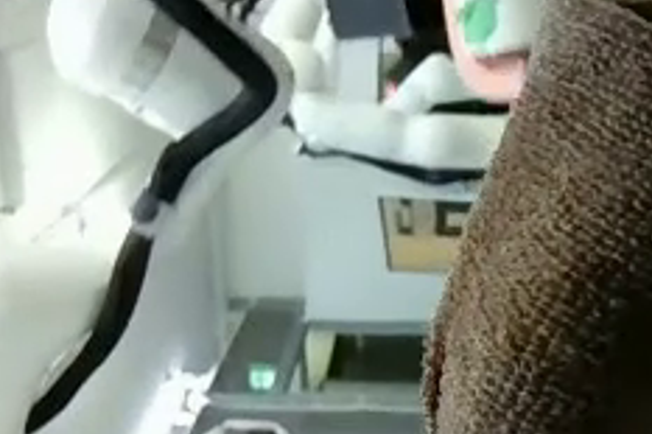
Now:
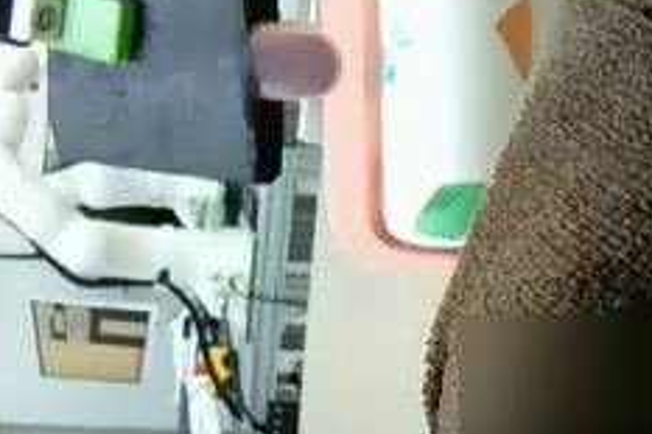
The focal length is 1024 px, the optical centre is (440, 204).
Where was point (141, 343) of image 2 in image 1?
hidden
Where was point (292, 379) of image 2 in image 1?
hidden
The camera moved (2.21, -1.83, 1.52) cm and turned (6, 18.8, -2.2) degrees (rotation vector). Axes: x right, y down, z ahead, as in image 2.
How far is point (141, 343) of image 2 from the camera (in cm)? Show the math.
Match in image 1: hidden, so can't triangulate
Estimated depth ≈ 301.0 cm
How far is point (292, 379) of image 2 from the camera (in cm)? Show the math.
Match in image 1: hidden, so can't triangulate
Estimated depth ≈ 214.3 cm
